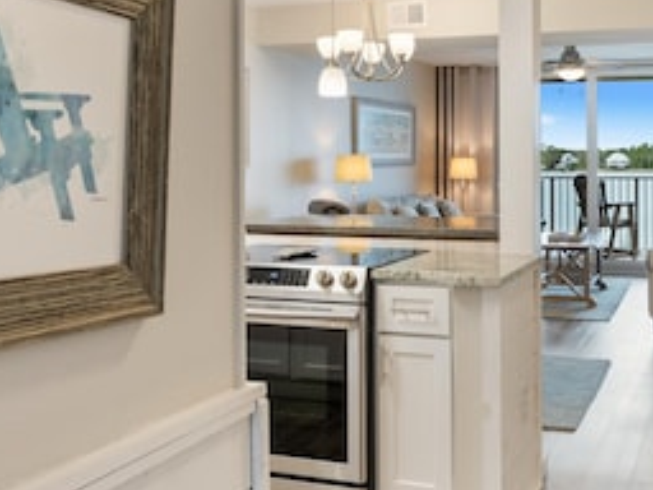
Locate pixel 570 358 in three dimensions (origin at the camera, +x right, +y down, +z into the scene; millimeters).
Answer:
(1601, 744, 6129)

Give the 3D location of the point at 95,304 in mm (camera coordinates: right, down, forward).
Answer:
(-254, 68, 1102)

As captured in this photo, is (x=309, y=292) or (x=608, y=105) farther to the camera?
(x=608, y=105)

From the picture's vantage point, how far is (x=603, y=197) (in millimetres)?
10728

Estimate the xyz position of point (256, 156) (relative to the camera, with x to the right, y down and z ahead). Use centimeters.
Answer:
(-51, -65, 738)

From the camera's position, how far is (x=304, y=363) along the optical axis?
126 inches

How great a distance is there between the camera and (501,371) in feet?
9.67

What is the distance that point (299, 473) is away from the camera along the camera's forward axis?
10.6 ft

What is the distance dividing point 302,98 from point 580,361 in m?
3.42

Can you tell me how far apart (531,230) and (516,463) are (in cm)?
92

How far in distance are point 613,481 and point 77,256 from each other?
3.05 metres

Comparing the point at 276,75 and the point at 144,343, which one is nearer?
the point at 144,343

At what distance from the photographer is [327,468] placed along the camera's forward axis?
317 cm

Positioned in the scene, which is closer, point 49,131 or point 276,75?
point 49,131

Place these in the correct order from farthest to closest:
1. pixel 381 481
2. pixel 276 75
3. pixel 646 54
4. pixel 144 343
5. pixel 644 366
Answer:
pixel 646 54 > pixel 276 75 > pixel 644 366 > pixel 381 481 > pixel 144 343

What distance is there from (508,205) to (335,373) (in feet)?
3.39

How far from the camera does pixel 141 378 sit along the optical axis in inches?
47.9

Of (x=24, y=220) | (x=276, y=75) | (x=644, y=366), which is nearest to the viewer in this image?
(x=24, y=220)

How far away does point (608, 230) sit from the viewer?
1084 cm

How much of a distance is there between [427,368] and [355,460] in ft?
1.28

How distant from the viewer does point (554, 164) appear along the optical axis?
36.8 feet

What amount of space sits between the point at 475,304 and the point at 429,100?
853 cm

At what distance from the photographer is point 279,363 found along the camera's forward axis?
128 inches
